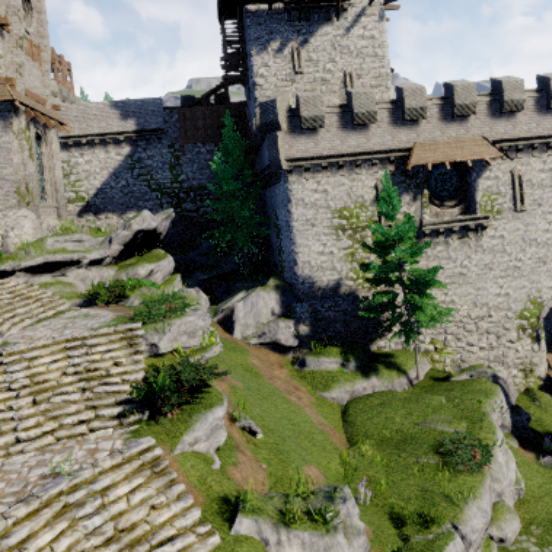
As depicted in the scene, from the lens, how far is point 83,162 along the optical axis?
123 feet

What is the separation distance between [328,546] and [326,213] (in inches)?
708

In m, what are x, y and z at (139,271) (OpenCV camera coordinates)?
(-7.43, -0.41, 25.81)

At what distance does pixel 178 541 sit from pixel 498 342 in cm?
2368

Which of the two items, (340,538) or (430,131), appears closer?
(340,538)

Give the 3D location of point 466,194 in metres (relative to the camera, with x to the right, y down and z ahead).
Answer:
(11.75, -5.12, 27.95)

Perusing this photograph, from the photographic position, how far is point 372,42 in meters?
30.5

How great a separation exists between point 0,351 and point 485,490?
55.0 ft

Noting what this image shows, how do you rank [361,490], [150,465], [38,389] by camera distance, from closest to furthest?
[150,465] → [38,389] → [361,490]

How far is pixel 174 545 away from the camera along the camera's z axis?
1020 centimetres

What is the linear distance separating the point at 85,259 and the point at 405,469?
17175 mm

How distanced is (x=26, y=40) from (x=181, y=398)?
2129 cm

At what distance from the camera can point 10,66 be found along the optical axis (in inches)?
857

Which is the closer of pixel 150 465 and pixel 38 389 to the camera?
pixel 150 465

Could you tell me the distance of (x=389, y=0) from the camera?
29.8 m

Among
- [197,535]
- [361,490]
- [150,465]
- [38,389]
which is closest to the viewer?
[197,535]

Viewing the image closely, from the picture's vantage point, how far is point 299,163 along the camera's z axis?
25679 mm

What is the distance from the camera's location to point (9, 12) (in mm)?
21406

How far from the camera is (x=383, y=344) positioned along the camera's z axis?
27.3 m

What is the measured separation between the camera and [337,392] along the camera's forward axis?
2344cm

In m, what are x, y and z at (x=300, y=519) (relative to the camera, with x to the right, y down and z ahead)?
(0.61, 5.62, 11.94)

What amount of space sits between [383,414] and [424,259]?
9955mm

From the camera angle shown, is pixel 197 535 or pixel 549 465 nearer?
pixel 197 535
